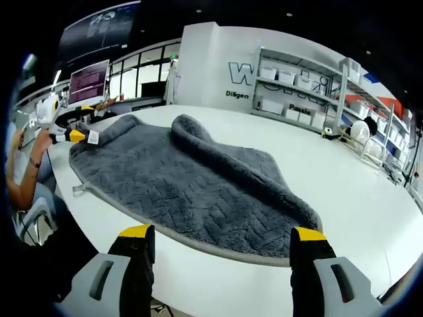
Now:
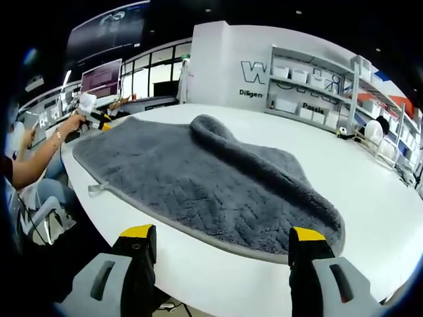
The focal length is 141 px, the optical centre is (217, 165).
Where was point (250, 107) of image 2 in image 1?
[236, 109]
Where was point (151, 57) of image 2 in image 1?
[140, 57]
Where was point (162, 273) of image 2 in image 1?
hidden
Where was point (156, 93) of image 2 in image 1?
[143, 94]
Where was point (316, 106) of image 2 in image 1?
[302, 107]
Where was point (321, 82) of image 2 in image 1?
[308, 83]
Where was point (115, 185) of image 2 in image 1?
[95, 184]
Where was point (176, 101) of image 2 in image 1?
[162, 102]
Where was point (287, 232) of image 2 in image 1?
[257, 232]
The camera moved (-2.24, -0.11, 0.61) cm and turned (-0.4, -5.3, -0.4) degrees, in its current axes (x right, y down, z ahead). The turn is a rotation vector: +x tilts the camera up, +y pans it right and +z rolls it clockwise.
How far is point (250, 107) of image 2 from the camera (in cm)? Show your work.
Same point in image 1: (236, 109)
Lens distortion: too large to triangulate
Depth ≈ 255.6 cm
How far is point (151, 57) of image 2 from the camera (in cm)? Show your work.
Same point in image 1: (140, 57)
Lens distortion: too large to triangulate
Depth ≈ 317.0 cm
